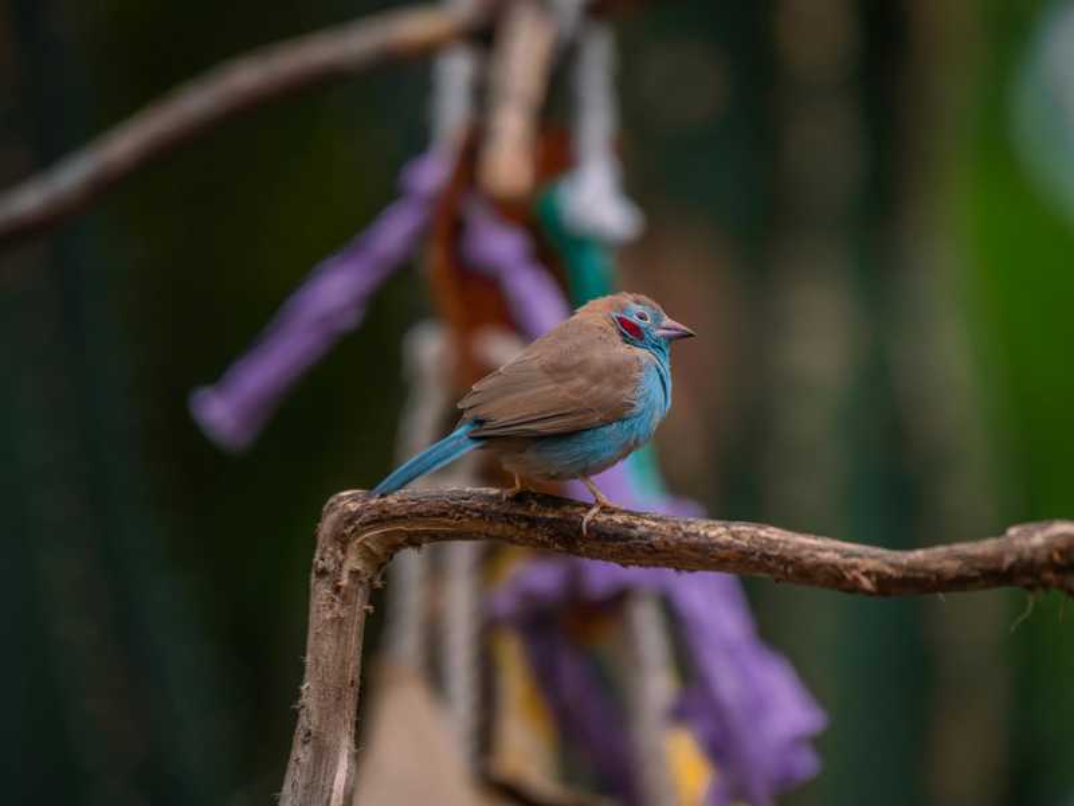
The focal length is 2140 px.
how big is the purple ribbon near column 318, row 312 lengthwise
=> Roughly 141 millimetres.
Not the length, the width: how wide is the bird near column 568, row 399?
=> Roughly 52 millimetres.
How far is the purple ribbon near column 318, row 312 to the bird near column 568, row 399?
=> Roughly 240 millimetres.
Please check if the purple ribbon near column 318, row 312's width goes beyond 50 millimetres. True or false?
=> False.
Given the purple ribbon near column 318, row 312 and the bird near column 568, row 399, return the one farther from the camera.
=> The purple ribbon.
